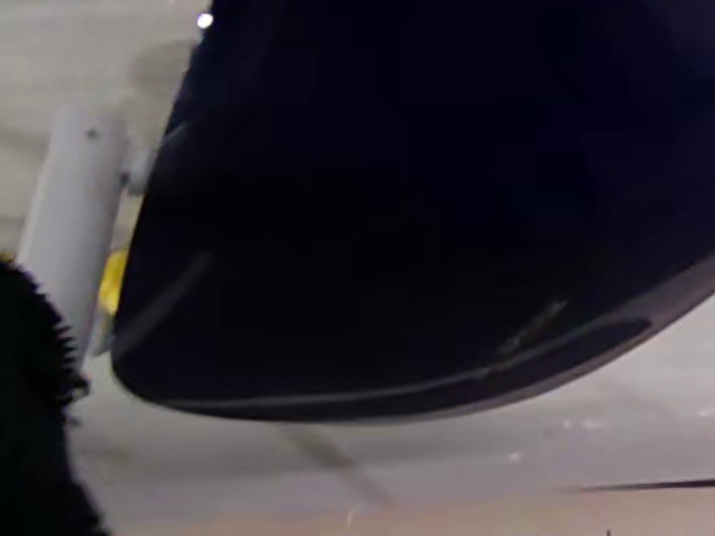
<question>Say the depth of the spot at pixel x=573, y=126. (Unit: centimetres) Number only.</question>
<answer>14.5</answer>
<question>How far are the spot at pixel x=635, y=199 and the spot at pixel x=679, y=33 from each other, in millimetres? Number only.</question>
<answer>39</answer>
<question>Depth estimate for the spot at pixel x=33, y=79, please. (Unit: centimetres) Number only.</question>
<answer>16.7</answer>
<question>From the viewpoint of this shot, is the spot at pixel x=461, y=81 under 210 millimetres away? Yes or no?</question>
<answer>yes</answer>
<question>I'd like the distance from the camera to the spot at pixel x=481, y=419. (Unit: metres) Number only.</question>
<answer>0.317</answer>
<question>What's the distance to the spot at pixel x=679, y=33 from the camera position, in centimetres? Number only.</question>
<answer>13.2</answer>
